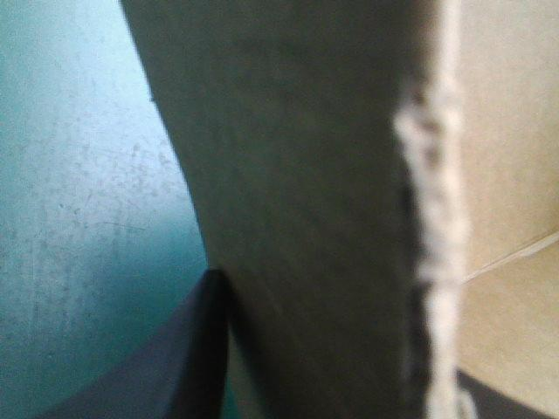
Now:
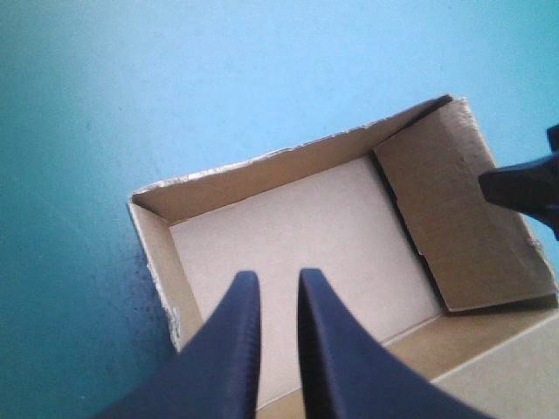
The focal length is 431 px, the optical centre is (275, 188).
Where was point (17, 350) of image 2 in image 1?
out of view
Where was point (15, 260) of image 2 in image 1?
out of view
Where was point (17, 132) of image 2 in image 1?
out of view
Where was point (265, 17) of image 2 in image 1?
out of view
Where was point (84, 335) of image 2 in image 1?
out of view
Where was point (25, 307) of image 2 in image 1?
out of view
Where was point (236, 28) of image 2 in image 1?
out of view
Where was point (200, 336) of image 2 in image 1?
on the gripper
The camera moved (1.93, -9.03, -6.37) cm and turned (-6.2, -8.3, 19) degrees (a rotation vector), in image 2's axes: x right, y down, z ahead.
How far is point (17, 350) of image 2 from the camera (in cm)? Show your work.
Same point in image 1: out of view, so can't triangulate
Estimated depth ~ 34.3 cm
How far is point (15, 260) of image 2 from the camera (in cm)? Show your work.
Same point in image 1: out of view, so can't triangulate
Estimated depth ~ 36.2 cm
